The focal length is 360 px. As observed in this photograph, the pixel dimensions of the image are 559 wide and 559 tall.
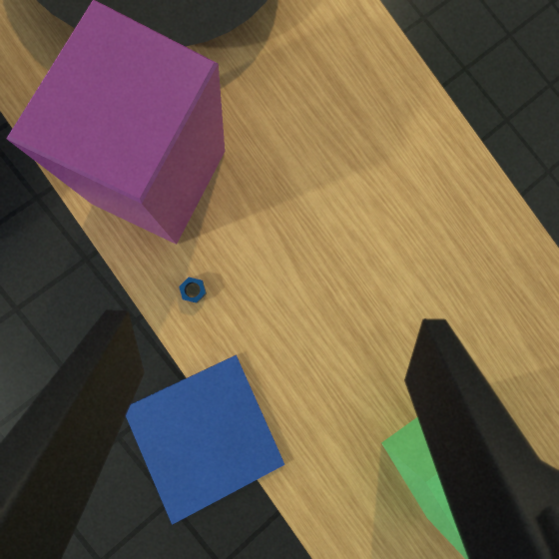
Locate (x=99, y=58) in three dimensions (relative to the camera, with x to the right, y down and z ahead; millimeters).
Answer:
(-66, -81, 132)

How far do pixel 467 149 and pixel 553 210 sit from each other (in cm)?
7.0

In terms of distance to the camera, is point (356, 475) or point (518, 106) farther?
point (518, 106)

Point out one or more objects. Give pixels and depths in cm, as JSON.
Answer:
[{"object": "nut", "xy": [187, 283], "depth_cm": 19.7}, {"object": "tile", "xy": [204, 438], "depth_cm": 19.3}, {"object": "block", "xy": [128, 122], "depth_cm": 13.1}]

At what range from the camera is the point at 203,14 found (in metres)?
0.212

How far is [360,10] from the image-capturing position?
23.4 cm

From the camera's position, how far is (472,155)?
9.16 inches

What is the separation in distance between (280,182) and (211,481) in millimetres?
171

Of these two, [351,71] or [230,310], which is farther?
[351,71]

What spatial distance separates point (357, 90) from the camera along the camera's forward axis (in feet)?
0.748

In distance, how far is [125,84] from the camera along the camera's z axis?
0.435ft

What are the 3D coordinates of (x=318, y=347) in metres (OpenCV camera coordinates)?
(0.023, 0.040, 0.209)

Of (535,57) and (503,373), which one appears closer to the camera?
(503,373)

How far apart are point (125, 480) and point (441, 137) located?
274mm

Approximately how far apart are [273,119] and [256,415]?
17.4cm

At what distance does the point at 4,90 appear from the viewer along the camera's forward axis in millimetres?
203

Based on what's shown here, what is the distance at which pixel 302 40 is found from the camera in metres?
0.227

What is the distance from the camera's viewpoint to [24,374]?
0.190 m
